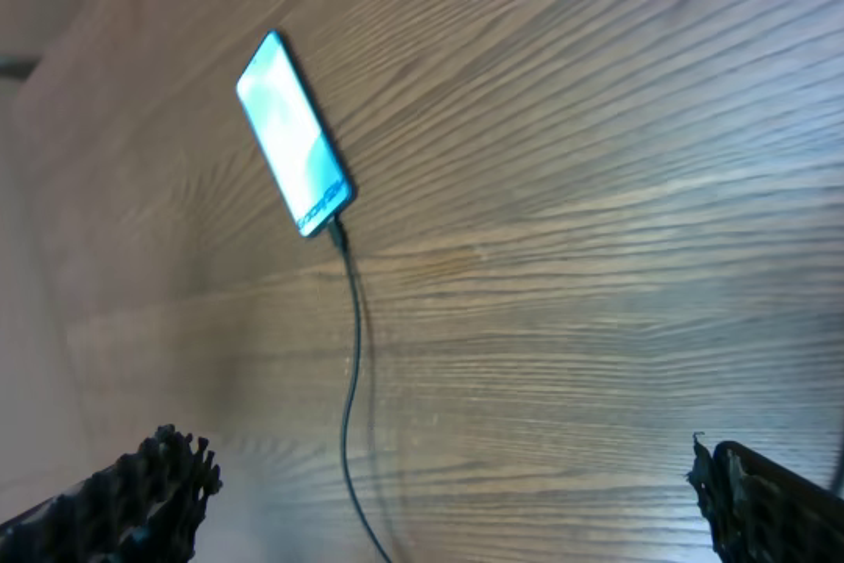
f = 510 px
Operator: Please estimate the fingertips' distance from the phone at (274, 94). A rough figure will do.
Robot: 40 centimetres
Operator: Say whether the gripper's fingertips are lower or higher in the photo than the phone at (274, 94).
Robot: lower
